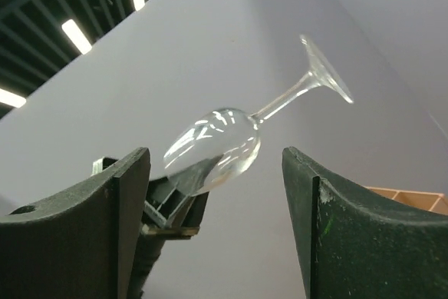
[request] How far does the hand need to go straight ahead to be even with the stem at pixel (260, 117)?
1: 13.8 cm
2: 9.8 cm
[reply] 2: 9.8 cm
[request] Side offset from my fingertips to the stem at pixel (260, 117)?
1: right: 4.0 cm
2: left: 4.0 cm
[reply] 1: right: 4.0 cm
